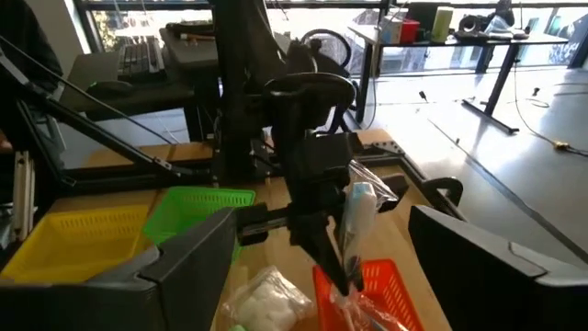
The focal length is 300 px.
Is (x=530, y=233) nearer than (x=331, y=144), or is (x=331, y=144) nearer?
(x=331, y=144)

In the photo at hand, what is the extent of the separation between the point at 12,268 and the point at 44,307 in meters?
0.492

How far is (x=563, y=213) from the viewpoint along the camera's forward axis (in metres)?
1.817

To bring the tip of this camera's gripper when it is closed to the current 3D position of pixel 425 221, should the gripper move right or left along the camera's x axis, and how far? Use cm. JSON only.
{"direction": "right", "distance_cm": 3.0}

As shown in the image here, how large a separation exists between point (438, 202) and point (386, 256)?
17.7cm

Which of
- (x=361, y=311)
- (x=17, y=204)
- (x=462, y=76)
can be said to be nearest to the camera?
(x=361, y=311)

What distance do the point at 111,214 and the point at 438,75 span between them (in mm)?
3993

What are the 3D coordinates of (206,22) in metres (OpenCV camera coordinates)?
(-0.351, -0.535, 1.109)

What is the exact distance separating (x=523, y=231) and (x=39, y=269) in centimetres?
210.2

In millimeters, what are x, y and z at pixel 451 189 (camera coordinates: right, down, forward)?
(303, 50, 588)

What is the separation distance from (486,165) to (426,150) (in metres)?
0.439

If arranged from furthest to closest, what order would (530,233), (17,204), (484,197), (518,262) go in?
(484,197)
(530,233)
(17,204)
(518,262)

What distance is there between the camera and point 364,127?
8.931 feet

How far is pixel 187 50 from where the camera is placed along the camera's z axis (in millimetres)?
958

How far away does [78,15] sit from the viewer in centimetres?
276.8

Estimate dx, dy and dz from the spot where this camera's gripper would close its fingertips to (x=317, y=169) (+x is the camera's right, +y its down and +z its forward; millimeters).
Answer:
(6, -14, 163)

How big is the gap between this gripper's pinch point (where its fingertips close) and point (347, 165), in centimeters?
16.9

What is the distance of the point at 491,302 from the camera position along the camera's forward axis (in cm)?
6.8

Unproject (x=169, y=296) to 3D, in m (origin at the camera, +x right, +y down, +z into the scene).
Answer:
(-0.027, 0.027, 0.061)

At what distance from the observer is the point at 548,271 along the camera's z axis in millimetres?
60

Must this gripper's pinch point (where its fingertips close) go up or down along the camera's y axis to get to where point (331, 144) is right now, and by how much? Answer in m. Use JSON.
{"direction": "up", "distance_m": 0.037}

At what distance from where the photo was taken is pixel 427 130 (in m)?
2.695

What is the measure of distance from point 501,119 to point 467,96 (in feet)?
1.711

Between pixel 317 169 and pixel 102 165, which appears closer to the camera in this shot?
pixel 317 169

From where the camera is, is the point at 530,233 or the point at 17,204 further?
the point at 530,233

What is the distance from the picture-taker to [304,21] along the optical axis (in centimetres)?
319.2

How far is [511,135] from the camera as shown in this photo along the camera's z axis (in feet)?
8.658
